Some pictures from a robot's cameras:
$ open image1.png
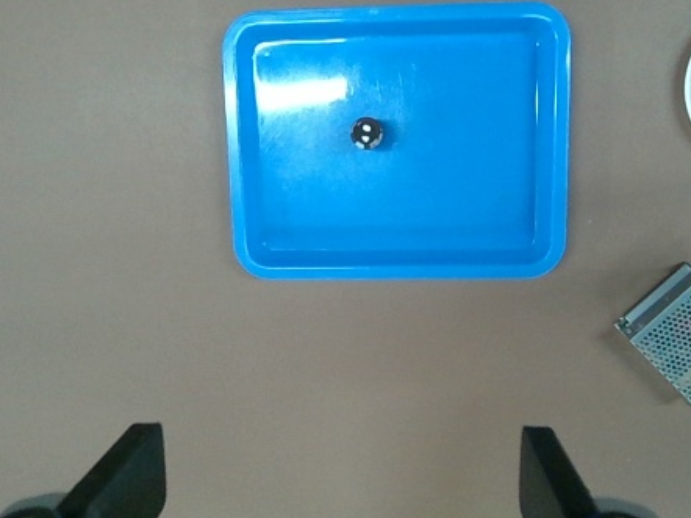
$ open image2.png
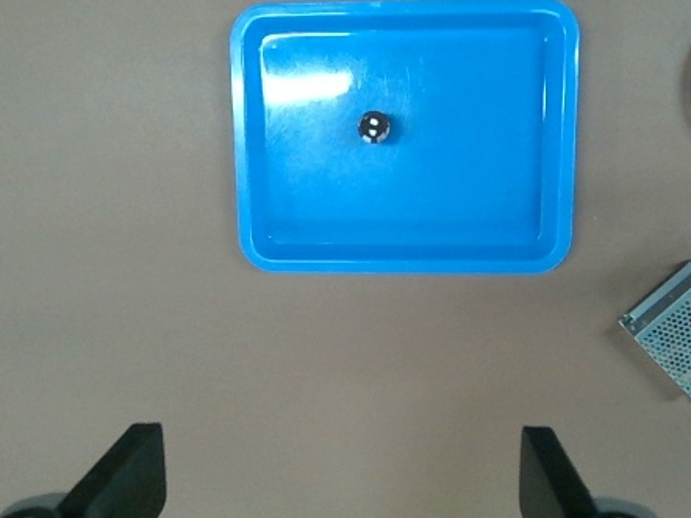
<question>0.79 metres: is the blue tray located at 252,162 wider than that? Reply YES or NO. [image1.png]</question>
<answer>NO</answer>
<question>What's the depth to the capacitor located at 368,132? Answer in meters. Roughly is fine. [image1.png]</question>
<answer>0.58 metres</answer>
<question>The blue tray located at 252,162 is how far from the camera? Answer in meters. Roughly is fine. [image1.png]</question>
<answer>0.63 metres</answer>
